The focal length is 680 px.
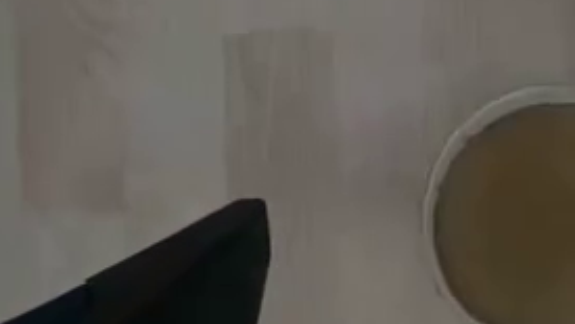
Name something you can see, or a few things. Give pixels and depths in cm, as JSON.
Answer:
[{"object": "cap", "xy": [555, 220], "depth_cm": 13.9}]

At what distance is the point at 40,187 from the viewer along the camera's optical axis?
0.30 m

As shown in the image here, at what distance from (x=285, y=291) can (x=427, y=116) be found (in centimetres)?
8.7

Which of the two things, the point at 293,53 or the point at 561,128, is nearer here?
the point at 561,128

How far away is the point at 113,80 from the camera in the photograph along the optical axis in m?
0.28

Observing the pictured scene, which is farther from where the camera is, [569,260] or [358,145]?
[358,145]

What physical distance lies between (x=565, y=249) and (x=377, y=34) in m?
0.14

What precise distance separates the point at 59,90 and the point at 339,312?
0.14 metres

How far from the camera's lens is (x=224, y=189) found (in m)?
0.28

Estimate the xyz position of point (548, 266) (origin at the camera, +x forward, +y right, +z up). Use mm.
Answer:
(140, 56, -23)

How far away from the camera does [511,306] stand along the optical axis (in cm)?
14.4

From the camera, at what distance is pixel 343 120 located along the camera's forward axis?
26.0cm

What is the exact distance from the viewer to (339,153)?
0.26m

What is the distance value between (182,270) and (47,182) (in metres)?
0.23

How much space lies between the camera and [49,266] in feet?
0.97

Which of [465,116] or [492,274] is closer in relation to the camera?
[492,274]

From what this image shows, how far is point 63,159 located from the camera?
0.29 metres

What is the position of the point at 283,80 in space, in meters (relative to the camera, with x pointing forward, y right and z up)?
(0.265, -0.001, 0.031)
